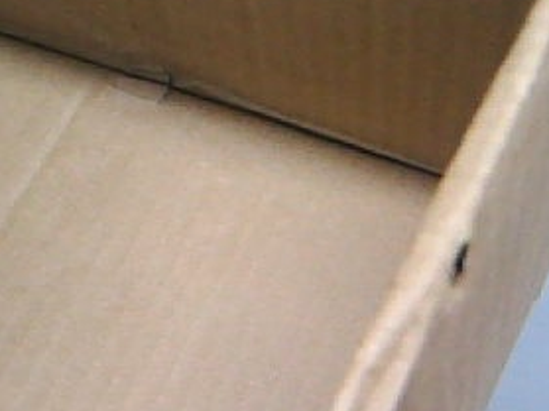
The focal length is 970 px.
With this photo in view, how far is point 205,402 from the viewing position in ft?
0.960

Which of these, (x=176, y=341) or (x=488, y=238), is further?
(x=176, y=341)

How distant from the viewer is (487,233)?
0.116 meters

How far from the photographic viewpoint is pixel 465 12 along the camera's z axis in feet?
0.849

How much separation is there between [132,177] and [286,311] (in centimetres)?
7.5

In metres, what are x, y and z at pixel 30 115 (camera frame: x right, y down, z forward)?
(-0.088, -0.032, 0.357)

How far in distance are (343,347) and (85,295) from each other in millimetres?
85

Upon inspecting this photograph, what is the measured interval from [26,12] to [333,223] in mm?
133

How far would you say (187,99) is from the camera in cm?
35.3

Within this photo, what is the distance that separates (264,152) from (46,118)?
81 mm

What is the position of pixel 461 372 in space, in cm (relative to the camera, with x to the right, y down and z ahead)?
(2.8, 2.5, 14.3)

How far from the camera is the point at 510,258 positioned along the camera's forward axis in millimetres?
151

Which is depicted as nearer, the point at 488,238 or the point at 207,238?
the point at 488,238

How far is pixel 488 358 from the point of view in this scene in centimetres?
18.9

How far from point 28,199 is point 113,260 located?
1.58 inches

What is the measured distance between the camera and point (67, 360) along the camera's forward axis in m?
0.305

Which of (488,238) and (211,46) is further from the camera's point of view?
(211,46)

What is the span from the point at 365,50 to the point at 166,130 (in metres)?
0.089

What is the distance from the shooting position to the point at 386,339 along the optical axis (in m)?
0.098

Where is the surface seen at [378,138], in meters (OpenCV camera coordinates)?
(0.035, -0.022, 0.324)

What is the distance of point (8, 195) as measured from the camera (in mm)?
341
